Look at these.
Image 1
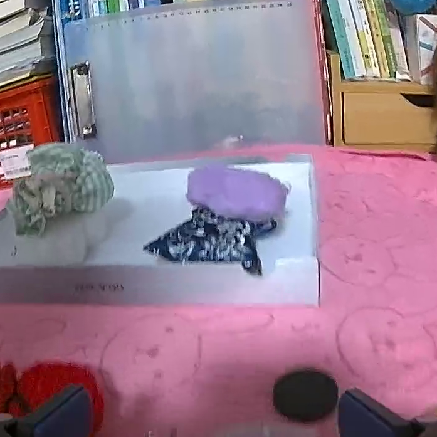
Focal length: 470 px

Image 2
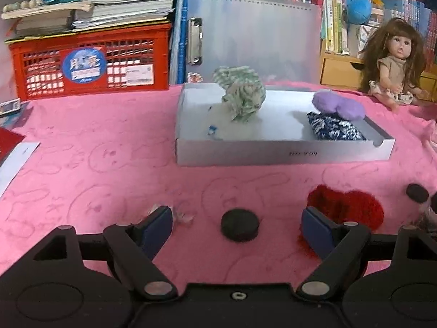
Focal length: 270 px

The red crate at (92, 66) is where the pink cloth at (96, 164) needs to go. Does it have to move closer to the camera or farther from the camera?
farther
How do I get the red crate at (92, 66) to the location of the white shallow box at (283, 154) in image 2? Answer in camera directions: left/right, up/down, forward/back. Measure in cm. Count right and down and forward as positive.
[+36.7, +18.1, -18.4]
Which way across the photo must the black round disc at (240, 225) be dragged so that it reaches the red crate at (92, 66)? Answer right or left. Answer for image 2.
left
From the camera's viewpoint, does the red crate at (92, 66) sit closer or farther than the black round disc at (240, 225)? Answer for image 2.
farther
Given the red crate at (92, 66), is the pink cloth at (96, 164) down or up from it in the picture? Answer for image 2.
down
